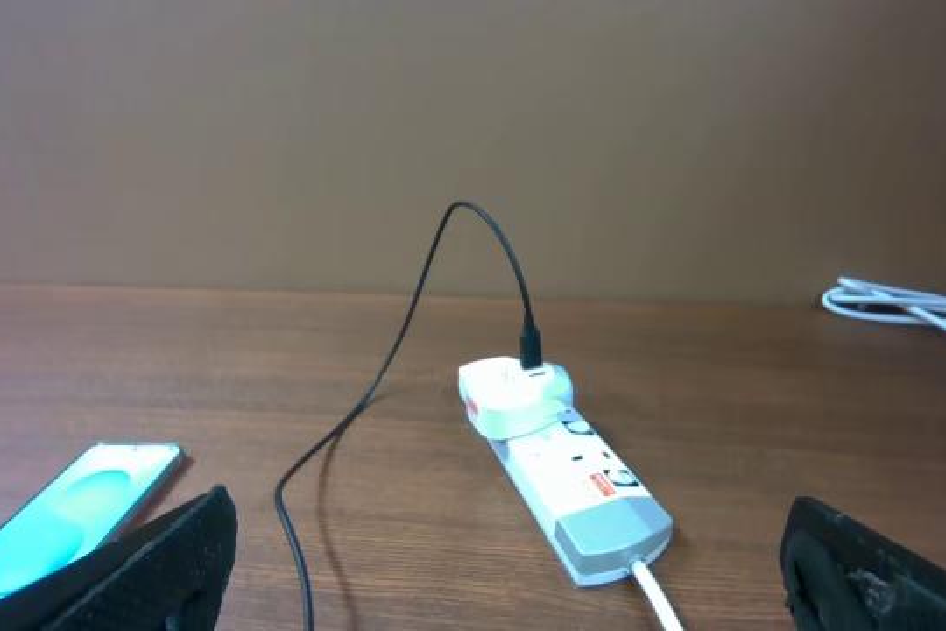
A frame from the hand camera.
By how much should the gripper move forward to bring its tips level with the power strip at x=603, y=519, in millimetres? 164 mm
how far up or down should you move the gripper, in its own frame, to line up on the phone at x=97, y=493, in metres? down 0.176 m
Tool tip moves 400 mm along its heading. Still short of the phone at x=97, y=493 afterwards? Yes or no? no
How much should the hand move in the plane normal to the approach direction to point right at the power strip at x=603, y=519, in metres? right 0.050 m; down 0.160 m
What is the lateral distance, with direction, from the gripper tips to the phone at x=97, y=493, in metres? left 0.258 m
